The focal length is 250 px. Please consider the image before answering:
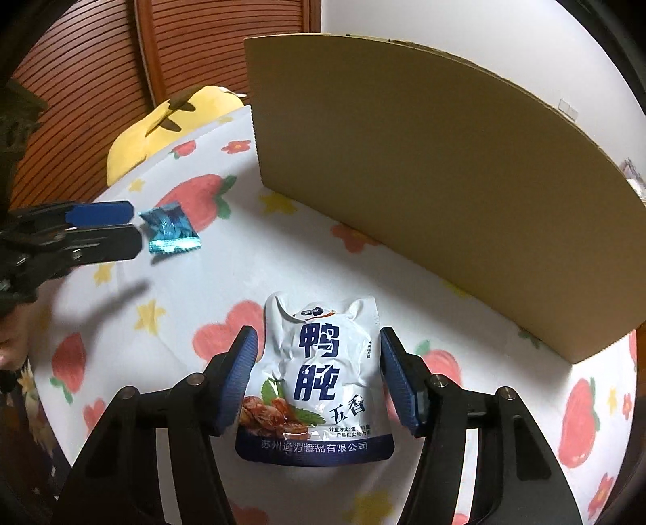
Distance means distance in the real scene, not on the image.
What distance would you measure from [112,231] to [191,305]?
2.51 inches

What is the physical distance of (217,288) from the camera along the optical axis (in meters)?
0.141

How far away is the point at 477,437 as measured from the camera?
0.292 feet

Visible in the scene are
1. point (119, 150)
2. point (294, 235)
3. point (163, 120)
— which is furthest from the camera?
point (163, 120)

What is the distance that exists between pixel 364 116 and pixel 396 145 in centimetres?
2.1

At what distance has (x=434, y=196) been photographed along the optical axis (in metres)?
0.110

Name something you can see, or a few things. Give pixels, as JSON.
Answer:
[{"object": "wooden slatted door", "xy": [121, 61]}]

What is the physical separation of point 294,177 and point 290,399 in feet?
0.453

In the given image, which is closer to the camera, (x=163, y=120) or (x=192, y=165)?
(x=192, y=165)

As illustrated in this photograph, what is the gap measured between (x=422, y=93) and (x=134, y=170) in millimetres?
303

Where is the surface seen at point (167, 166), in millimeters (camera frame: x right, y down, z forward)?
(-163, -110, 221)

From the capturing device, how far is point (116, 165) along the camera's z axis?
15.00 inches

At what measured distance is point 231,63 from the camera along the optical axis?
561 millimetres

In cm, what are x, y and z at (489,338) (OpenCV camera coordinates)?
(10.8, 4.4, 12.3)

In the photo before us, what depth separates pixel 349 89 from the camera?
93mm

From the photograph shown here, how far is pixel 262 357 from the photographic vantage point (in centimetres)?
11.1

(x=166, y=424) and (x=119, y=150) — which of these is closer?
(x=166, y=424)

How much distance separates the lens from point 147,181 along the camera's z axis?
207 mm
